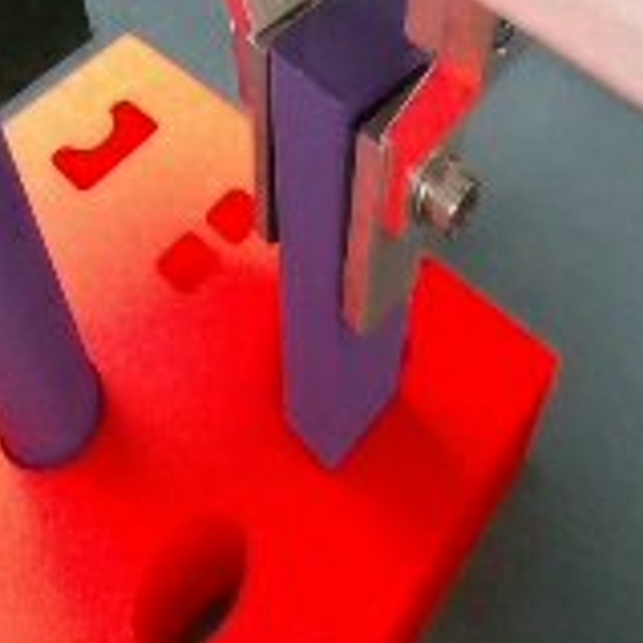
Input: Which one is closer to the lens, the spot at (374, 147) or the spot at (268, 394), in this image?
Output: the spot at (374, 147)
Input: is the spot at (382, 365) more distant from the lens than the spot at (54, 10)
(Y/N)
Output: N
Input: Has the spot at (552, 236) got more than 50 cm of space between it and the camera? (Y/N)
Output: N
